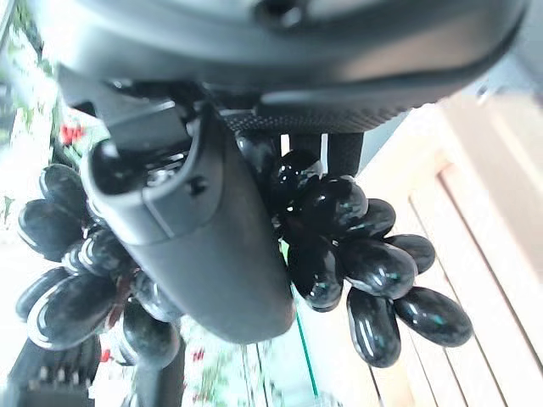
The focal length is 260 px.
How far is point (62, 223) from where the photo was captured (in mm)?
109

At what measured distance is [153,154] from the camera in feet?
0.207

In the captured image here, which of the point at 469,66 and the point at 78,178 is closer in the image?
the point at 469,66

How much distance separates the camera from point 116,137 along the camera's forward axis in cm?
6.0

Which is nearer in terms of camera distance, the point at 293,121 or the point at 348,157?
the point at 293,121

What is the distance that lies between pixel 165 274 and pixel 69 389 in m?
0.205

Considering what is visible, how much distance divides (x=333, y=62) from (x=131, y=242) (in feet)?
0.201

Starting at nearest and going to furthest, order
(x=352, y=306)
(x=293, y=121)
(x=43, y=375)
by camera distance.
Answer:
(x=293, y=121) < (x=352, y=306) < (x=43, y=375)

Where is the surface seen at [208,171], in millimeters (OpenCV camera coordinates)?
(-14, -9, 60)

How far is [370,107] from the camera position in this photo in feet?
0.206

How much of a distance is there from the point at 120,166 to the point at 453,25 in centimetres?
7.4

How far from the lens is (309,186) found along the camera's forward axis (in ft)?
0.340

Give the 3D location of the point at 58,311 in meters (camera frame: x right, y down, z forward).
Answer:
(-0.070, 0.034, 0.084)

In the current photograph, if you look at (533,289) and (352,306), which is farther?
(533,289)

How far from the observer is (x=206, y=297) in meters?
0.078

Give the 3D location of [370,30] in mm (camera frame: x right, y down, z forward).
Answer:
(17, -30, 44)

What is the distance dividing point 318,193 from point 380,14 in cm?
6.3

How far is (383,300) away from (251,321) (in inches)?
2.04

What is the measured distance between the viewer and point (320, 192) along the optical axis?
0.100m

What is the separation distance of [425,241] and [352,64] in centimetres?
8.9

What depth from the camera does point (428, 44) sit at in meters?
0.047

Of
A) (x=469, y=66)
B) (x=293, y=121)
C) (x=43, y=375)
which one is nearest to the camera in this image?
(x=469, y=66)

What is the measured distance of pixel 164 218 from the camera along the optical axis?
0.202 feet
